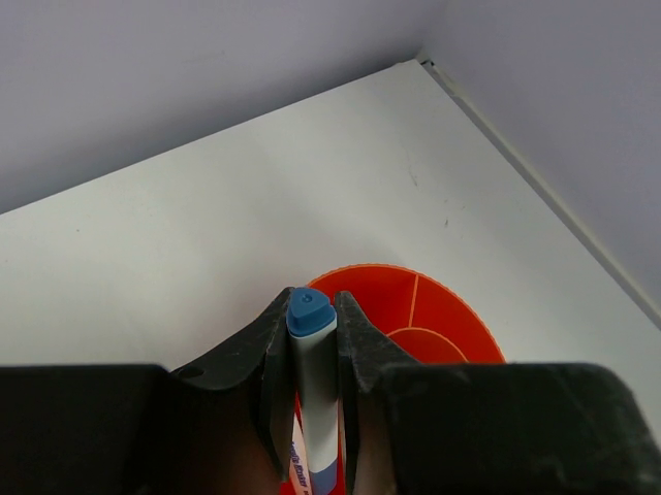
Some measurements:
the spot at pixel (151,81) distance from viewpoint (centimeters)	29.3
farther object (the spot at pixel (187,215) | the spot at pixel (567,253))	spot at pixel (567,253)
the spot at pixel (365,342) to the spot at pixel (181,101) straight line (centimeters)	30.6
